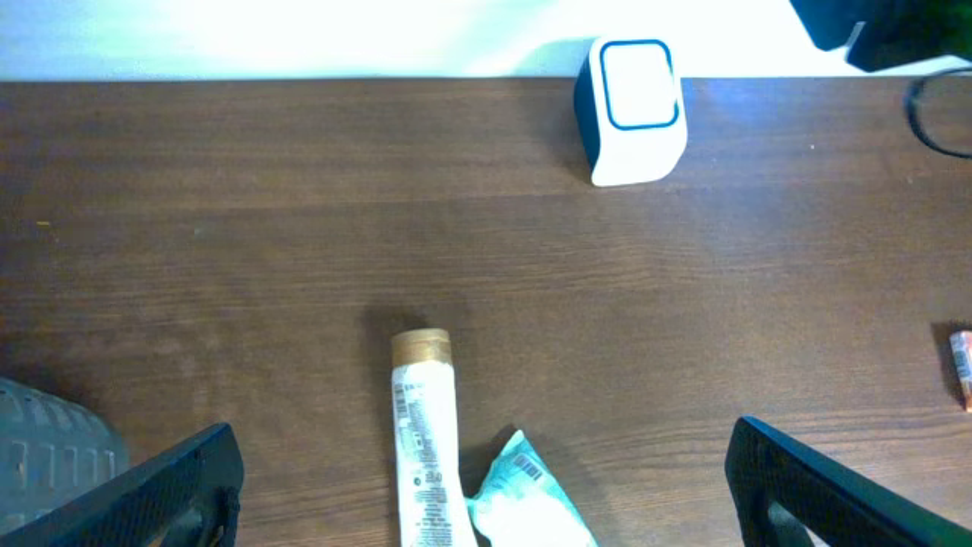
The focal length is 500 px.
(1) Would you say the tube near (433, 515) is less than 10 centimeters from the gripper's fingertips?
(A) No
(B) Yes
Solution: A
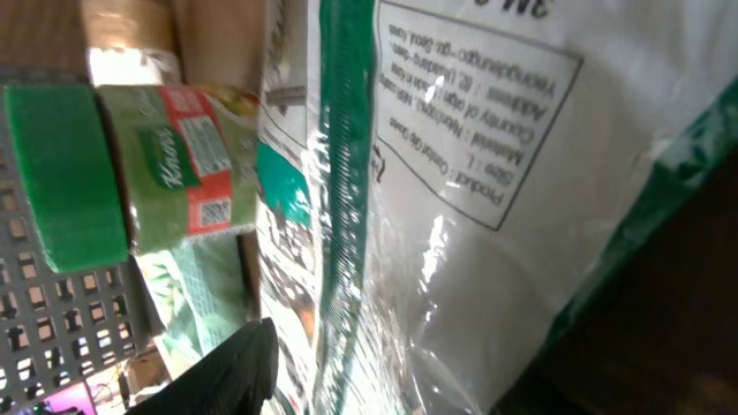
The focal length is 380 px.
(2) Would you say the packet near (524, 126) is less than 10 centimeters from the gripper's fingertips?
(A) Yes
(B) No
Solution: A
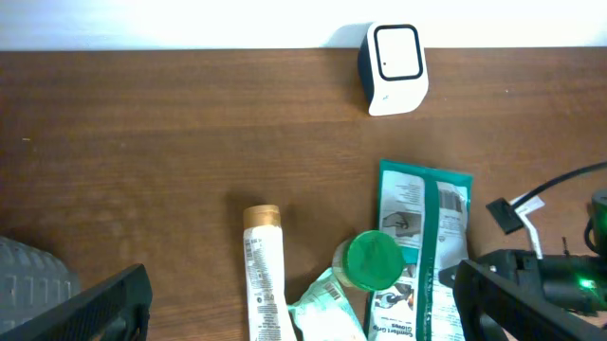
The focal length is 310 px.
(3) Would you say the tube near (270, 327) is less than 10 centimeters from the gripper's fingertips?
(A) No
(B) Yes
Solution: A
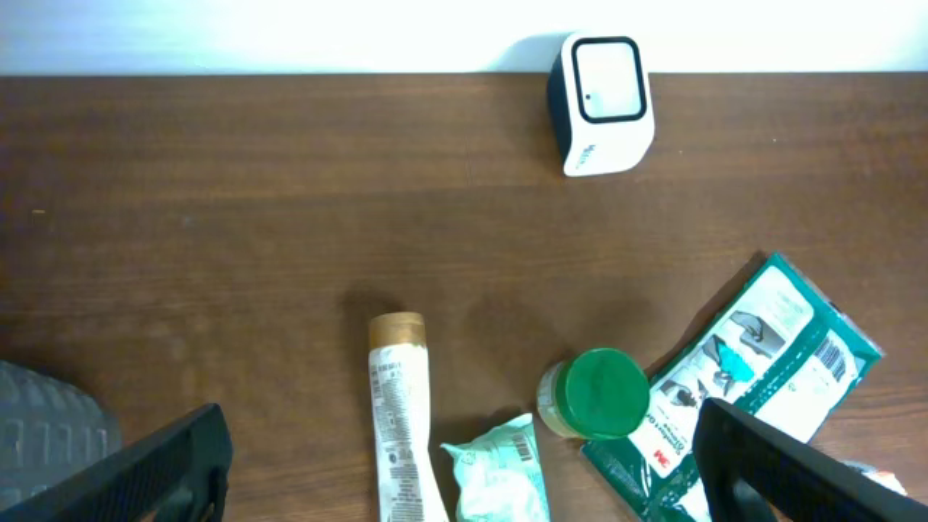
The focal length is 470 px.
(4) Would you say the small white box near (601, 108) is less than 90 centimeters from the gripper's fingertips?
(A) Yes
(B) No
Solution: A
